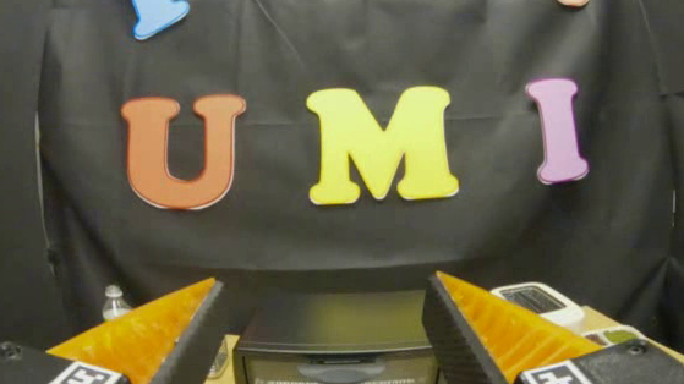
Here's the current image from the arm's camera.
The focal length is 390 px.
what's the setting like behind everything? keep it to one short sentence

it's an indoor spot with a dark cloth backdrop that has colorful letters on it.

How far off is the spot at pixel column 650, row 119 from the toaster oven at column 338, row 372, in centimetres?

117.4 centimetres

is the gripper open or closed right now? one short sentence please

the gripper is open, with a wide gap between its two fingers.

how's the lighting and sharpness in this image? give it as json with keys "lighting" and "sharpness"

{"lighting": "fairly even indoor light", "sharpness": "a bit soft and low-res, but the main shapes are clear"}

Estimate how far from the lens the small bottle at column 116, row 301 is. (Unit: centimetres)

57.6 centimetres

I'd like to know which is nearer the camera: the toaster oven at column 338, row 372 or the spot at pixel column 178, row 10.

the toaster oven at column 338, row 372

